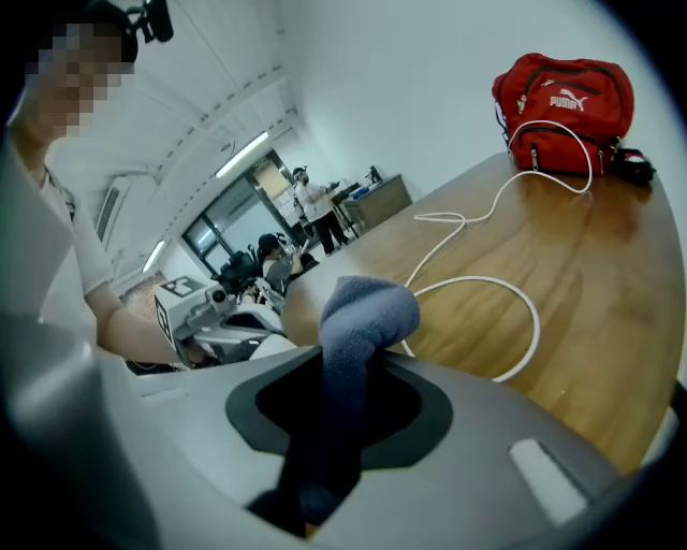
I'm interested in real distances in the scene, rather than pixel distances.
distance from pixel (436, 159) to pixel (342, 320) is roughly 117.2 cm
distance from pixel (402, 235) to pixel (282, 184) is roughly 390.5 cm
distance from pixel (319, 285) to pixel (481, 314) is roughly 33.0 cm
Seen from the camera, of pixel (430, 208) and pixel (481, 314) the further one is pixel (430, 208).
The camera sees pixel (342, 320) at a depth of 9.6 cm.
